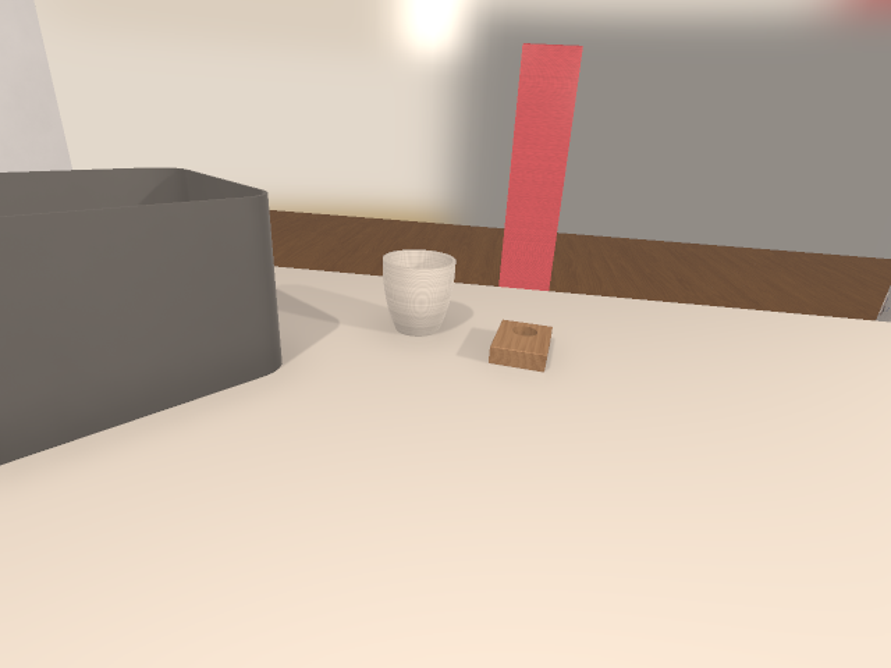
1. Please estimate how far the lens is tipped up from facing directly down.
66°
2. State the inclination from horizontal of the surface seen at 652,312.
0°
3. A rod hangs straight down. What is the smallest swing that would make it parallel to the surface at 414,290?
4°
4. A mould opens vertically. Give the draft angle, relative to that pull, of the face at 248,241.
0°
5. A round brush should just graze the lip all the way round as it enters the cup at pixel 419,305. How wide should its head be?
5.9 centimetres
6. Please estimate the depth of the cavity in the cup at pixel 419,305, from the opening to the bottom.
6.4 centimetres
